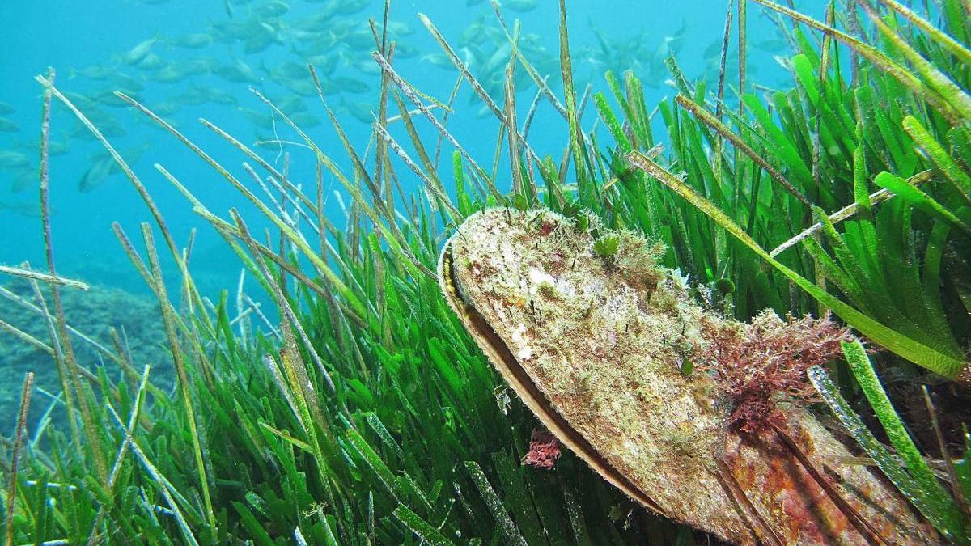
depth of the algae-covered shell: 468 mm
